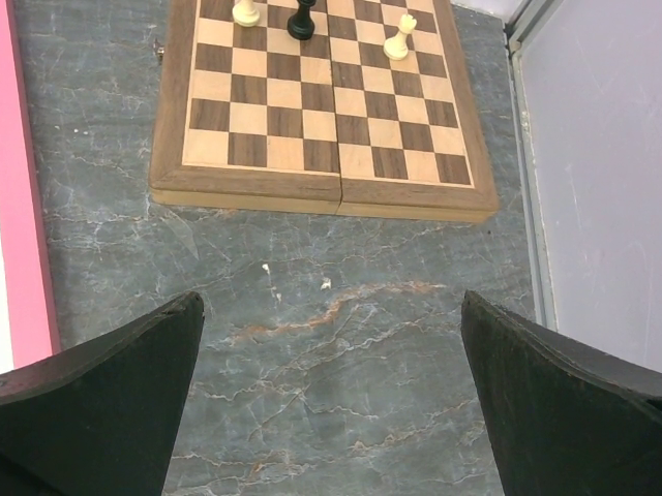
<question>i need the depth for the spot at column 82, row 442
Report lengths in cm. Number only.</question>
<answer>7.9</answer>
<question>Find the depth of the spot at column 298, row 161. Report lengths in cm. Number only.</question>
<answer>35.4</answer>
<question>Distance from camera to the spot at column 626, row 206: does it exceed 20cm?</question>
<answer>Yes.</answer>
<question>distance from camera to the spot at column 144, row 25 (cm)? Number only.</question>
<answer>40.7</answer>
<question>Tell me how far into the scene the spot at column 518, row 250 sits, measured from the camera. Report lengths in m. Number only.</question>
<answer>0.404</answer>
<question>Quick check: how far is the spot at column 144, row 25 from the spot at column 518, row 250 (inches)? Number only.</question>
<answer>15.7</answer>
